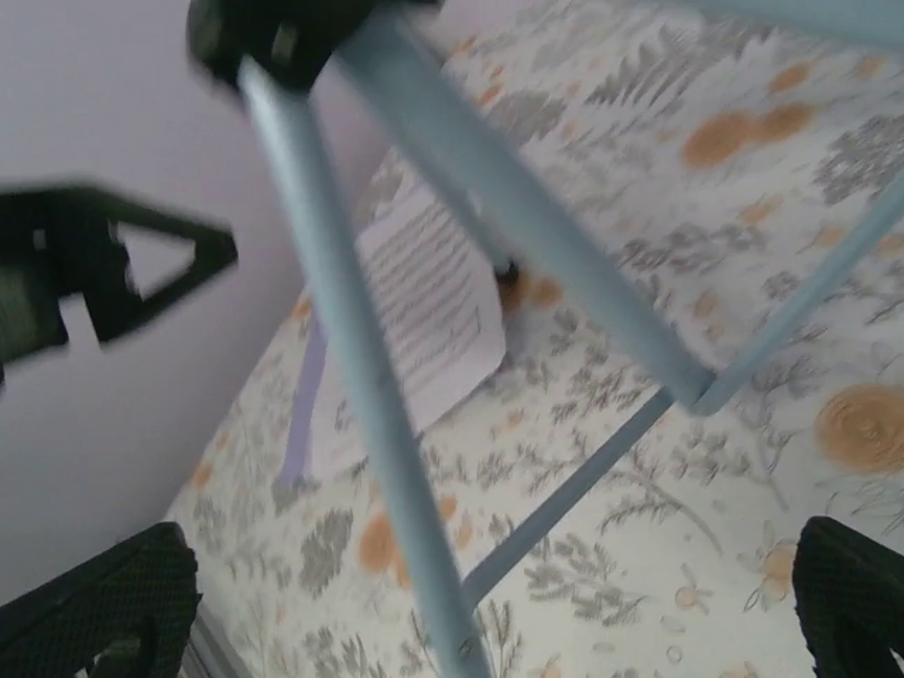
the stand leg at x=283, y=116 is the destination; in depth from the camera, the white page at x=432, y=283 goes closer
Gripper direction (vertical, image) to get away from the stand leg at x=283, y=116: down.
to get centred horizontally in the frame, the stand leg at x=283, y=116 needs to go right.
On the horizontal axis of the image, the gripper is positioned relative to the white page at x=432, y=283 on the right.
